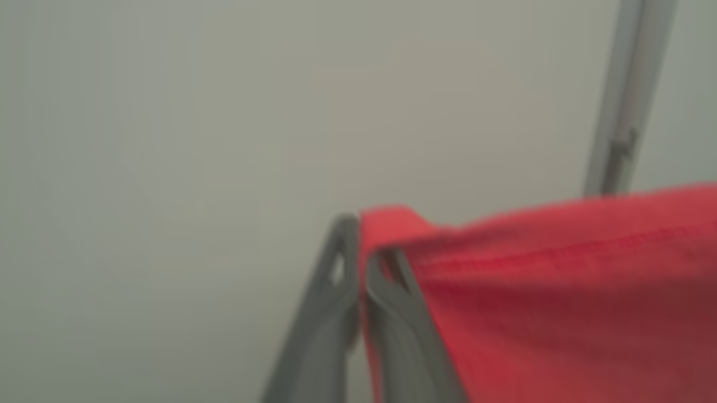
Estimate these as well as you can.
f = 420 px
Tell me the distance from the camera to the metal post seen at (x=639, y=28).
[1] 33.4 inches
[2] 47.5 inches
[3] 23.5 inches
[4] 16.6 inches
4

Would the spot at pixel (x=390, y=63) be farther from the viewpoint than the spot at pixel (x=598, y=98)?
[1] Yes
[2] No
2

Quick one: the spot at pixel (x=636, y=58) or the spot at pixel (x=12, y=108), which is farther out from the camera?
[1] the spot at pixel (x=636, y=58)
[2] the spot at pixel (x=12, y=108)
1

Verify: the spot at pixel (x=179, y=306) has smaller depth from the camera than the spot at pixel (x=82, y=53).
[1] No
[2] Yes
1

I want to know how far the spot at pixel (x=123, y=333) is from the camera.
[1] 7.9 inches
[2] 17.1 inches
2

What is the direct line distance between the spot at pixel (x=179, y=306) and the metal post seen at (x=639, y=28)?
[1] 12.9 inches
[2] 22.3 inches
2

